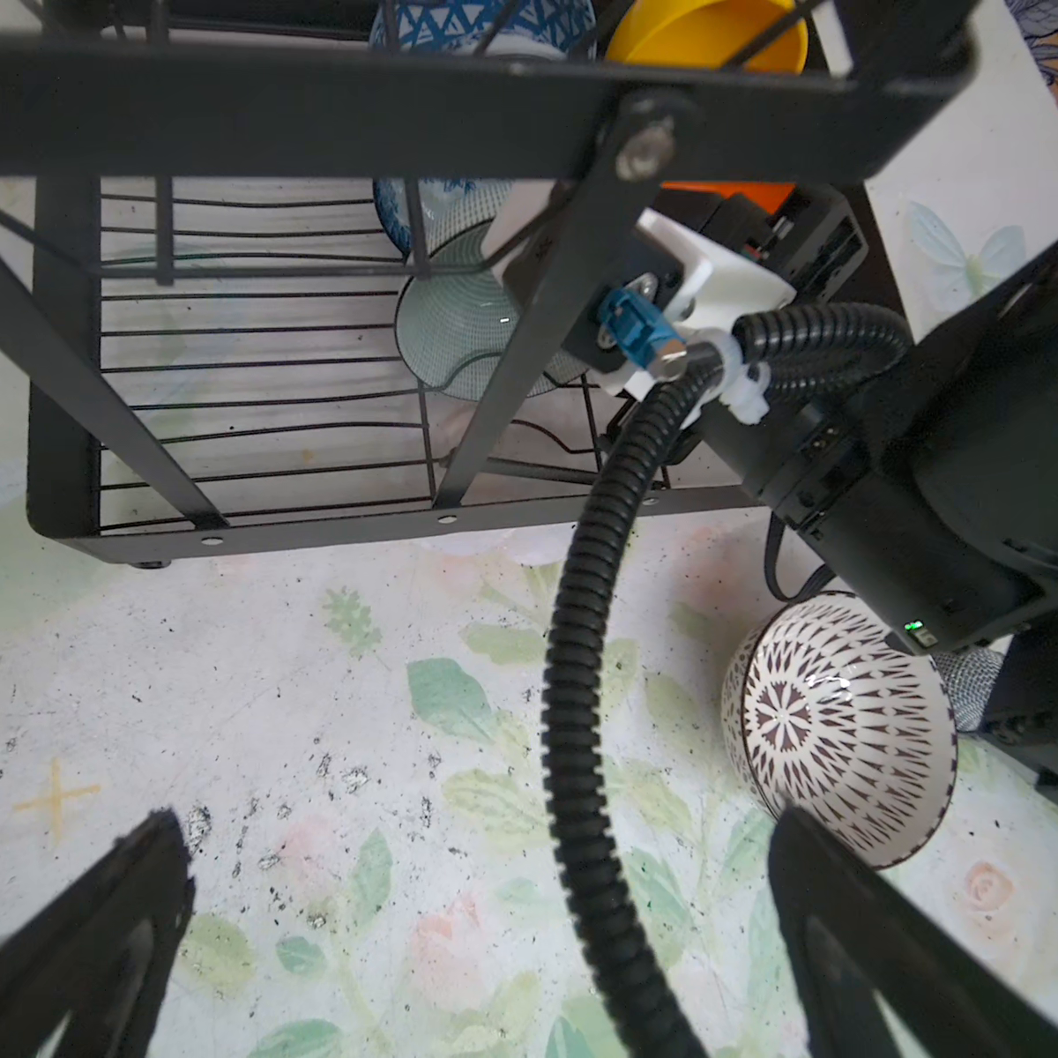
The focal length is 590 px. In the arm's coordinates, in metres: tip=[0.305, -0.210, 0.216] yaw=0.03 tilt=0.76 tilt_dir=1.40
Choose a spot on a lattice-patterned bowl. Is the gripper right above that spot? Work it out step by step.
Lattice-patterned bowl: at (834, 711)
Where the gripper would land: (399, 745)
Offset right in the picture: about 0.229 m
Offset up in the picture: about 0.011 m
Picture right, in the arm's axes = (cos(yaw), sin(yaw)) = (cos(0.03), sin(0.03)) = (1.000, 0.030)
Picture up, in the arm's axes = (-sin(yaw), cos(yaw)) = (-0.030, 1.000)
Move = offset right * picture right + offset up * picture up = 0.229 * (1.000, 0.030) + 0.011 * (-0.030, 1.000) = (0.229, 0.018) m
Target = tip + move = (0.305, -0.210) + (0.229, 0.018) = (0.534, -0.192) m
Distance to move = sqrt(0.229^2 + 0.018^2) = 0.230 m
Lined up (within 0.02 m)? 0.230 >= 0.02, so no
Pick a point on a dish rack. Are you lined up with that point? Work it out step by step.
Dish rack: at (234, 420)
Where the gripper would land: (399, 745)
Offset right in the picture: about -0.087 m
Offset up in the picture: about 0.148 m
Picture right, in the arm's axes = (cos(yaw), sin(yaw)) = (cos(0.03), sin(0.03)) = (1.000, 0.030)
Picture up, in the arm's axes = (-sin(yaw), cos(yaw)) = (-0.030, 1.000)
Move = offset right * picture right + offset up * picture up = -0.087 * (1.000, 0.030) + 0.148 * (-0.030, 1.000) = (-0.091, 0.145) m
Target = tip + move = (0.305, -0.210) + (-0.091, 0.145) = (0.214, -0.065) m
Distance to move = sqrt((-0.091)^2 + 0.145^2) = 0.171 m
Lined up (within 0.02 m)? 0.171 >= 0.02, so no
